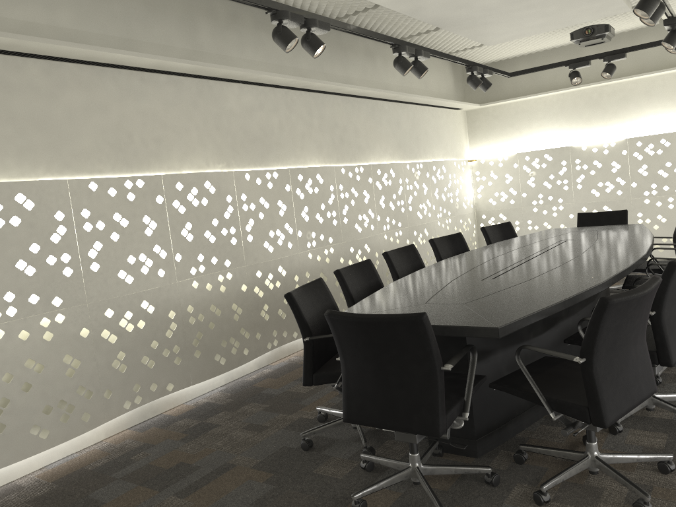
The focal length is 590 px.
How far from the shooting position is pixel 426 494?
2242 millimetres

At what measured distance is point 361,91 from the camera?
16.5 ft

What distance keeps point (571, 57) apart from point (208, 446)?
5891 mm

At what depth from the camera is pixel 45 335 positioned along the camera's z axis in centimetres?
295

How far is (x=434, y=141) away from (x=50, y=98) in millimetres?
4493

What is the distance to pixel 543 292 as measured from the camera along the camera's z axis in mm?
2523

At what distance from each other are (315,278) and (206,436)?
1.86 meters

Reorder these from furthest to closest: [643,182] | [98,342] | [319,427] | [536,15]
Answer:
[643,182] → [536,15] → [98,342] → [319,427]

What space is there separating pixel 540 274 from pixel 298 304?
1.25 meters

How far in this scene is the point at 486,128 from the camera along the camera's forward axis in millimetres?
7307

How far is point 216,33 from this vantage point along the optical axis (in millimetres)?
3965

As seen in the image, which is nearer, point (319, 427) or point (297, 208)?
point (319, 427)

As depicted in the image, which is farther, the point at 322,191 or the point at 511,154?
the point at 511,154

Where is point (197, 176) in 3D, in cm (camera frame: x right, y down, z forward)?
(-88, -48, 368)

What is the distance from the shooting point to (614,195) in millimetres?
6445

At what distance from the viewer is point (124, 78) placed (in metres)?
3.37

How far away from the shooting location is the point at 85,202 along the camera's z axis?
3088 millimetres

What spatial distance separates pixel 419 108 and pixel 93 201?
4133 millimetres

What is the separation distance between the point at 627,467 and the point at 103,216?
109 inches

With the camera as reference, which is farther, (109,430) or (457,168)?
(457,168)

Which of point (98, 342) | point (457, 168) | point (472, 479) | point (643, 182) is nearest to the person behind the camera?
point (472, 479)

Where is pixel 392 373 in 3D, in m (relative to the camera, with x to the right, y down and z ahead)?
(0.19, 0.43, 2.08)

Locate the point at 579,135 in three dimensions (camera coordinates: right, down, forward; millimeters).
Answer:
(2764, -1350, 6707)
